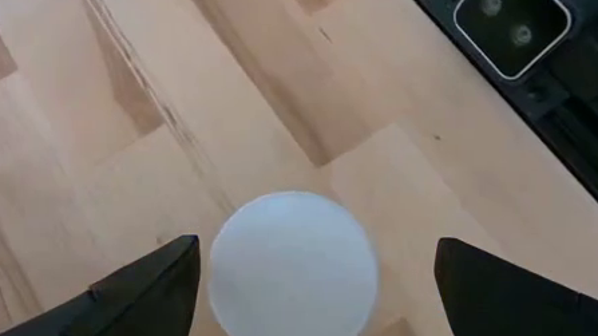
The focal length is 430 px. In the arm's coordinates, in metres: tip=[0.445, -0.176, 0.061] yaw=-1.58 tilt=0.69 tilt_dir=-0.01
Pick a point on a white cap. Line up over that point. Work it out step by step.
White cap: at (294, 277)
Spot straight below the gripper: (327, 259)
Error right in the picture ≈ -0.009 m
Error up in the picture ≈ -0.004 m
Picture right, in the arm's axes = (cos(yaw), sin(yaw)) = (cos(-1.58), sin(-1.58)) = (-0.009, -1.000)
Picture up, in the arm's axes = (-sin(yaw), cos(yaw)) = (1.000, -0.009)
Move = error right · picture right + error up · picture up = -0.009 · (-0.009, -1.000) + (-0.004) · (1.000, -0.009) = (-0.004, 0.009) m
Goal = tip + move = (0.445, -0.176) + (-0.004, 0.009) = (0.441, -0.167) m
Length of the move = √((-0.004)² + 0.009²) = 0.010 m
Lined up to begin with (within 0.02 m)? 0.010 < 0.02, so yes
